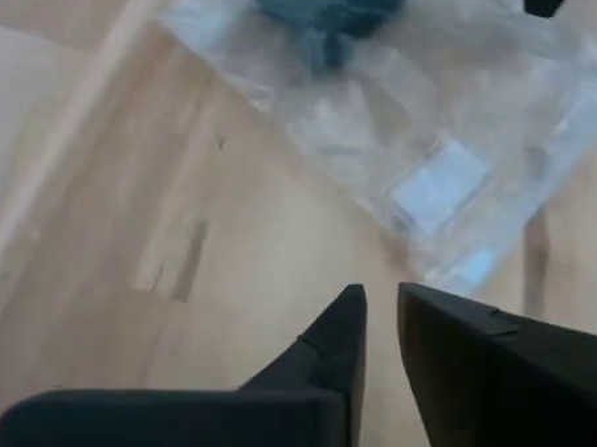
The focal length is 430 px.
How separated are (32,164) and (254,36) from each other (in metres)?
0.10

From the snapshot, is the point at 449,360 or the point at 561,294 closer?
the point at 449,360

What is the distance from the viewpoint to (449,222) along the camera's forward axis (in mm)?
162

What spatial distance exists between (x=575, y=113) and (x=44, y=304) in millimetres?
229

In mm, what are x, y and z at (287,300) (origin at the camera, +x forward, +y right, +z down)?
(144, -3, 26)

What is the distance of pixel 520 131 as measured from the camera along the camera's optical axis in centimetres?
18.3

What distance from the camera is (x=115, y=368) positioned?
131 millimetres

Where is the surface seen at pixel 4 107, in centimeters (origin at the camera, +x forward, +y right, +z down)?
(15.7, -10.1, -4.0)

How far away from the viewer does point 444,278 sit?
15.3 cm

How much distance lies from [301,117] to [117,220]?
7.7 cm

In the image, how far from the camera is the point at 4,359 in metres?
0.13

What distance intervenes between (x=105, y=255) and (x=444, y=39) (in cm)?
17.2

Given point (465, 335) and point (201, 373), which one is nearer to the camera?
point (465, 335)

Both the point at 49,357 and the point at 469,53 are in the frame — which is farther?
the point at 469,53

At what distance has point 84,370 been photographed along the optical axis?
0.424 feet

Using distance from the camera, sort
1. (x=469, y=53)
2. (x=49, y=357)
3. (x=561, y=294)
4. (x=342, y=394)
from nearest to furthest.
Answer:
1. (x=342, y=394)
2. (x=49, y=357)
3. (x=561, y=294)
4. (x=469, y=53)

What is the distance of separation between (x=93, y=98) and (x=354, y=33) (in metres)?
0.11

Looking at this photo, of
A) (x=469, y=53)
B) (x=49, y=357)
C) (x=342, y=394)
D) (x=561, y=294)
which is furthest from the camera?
(x=469, y=53)

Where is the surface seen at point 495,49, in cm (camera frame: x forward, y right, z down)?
(20.0, 9.6, -8.5)

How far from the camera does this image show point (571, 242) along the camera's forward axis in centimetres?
16.5

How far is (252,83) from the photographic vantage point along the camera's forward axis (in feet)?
0.57

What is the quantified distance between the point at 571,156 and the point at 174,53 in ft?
0.58

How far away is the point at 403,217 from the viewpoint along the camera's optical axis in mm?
160
